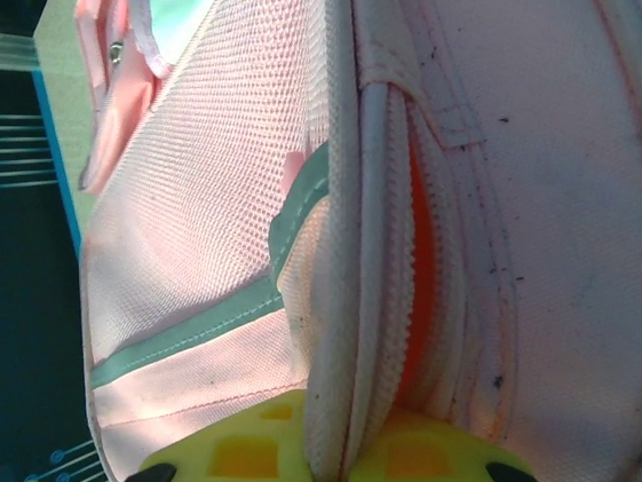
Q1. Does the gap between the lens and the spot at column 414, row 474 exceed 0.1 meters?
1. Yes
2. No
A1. 2

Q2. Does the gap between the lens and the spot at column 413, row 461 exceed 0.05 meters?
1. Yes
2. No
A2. 1

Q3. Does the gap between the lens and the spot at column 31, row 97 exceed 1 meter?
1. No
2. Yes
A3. 1

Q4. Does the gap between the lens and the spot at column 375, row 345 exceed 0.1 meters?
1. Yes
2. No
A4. 2

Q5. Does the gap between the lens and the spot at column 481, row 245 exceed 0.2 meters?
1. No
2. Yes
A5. 1

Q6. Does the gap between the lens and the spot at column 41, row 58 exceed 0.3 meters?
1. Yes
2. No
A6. 1

